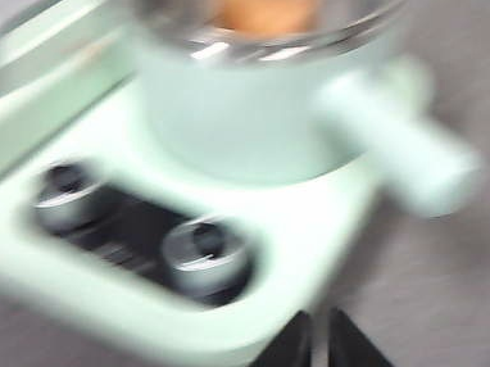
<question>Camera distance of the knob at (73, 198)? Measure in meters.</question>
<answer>~0.286 m.</answer>
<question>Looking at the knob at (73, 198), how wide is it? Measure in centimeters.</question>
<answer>~3.6 cm.</answer>
